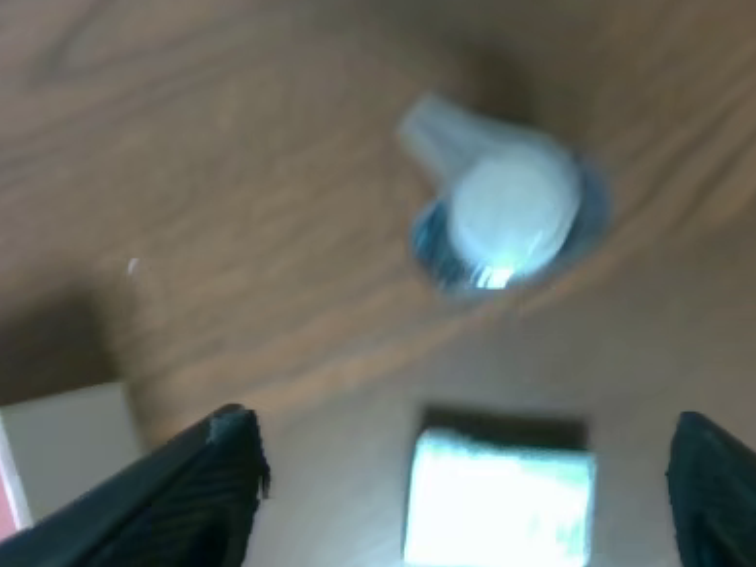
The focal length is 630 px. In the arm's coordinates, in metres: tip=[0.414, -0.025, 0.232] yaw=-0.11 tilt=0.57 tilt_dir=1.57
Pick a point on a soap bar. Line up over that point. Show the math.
Soap bar: pixel (498, 505)
Going straight down, the gripper lands at: (490, 361)
Error right in the picture ≈ 0.004 m
Error up in the picture ≈ -0.066 m
Picture right, in the arm's axes = (cos(yaw), sin(yaw)) = (cos(-0.11), sin(-0.11)) = (0.994, -0.110)
Picture up, in the arm's axes = (-sin(yaw), cos(yaw)) = (0.110, 0.994)
Move = error right × picture right + error up × picture up = 0.004 × (0.994, -0.110) + (-0.066) × (0.110, 0.994) = (-0.003, -0.066) m
Goal = tip + move = (0.414, -0.025) + (-0.003, -0.066) = (0.411, -0.091) m
Distance to move = √((-0.003)² + (-0.066)²) = 0.066 m
Already lined up (within 0.02 m)? 0.066 ≥ 0.02, so no
